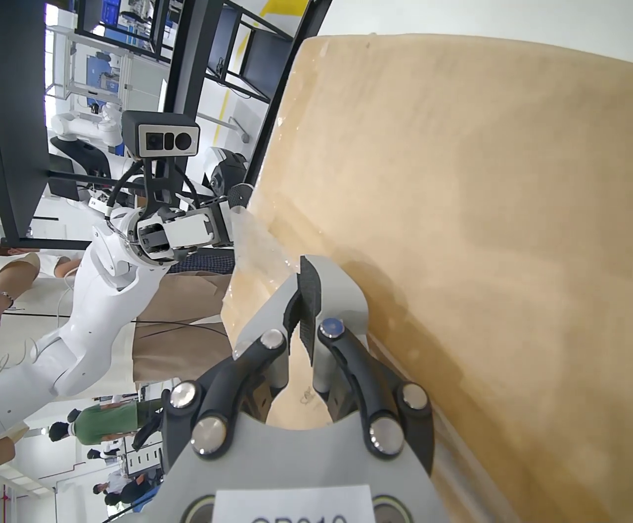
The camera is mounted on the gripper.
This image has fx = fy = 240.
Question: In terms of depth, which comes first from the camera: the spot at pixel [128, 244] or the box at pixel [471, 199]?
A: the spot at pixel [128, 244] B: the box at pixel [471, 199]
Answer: B

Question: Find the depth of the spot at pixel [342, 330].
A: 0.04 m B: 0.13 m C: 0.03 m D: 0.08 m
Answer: D

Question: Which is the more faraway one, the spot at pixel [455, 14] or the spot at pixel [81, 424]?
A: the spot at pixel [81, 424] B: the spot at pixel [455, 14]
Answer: A

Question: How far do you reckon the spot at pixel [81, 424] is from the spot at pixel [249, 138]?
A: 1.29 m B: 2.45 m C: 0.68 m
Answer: B

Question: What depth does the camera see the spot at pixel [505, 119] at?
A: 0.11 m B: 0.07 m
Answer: B

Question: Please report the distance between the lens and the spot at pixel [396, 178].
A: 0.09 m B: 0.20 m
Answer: A

